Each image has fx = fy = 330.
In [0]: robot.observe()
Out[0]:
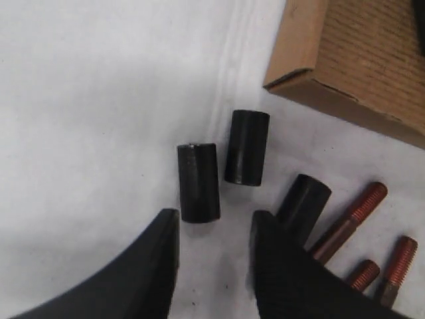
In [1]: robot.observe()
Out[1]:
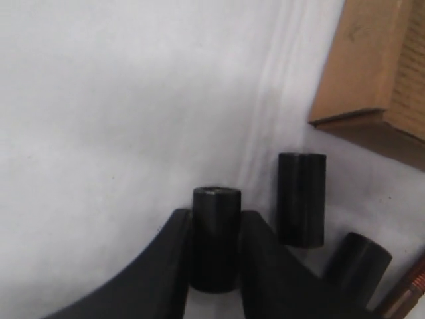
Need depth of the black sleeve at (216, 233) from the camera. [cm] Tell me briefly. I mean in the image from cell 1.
10.9 cm, roughly.
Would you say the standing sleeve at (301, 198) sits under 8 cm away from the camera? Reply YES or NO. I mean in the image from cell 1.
NO
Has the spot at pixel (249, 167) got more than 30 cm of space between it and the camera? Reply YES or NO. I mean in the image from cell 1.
NO
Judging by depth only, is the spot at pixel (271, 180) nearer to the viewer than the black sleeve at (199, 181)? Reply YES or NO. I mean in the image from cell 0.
NO
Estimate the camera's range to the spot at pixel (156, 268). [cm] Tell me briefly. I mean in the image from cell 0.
I'd estimate 9.3 cm.
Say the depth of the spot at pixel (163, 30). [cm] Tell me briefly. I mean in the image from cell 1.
Its depth is about 12.4 cm.
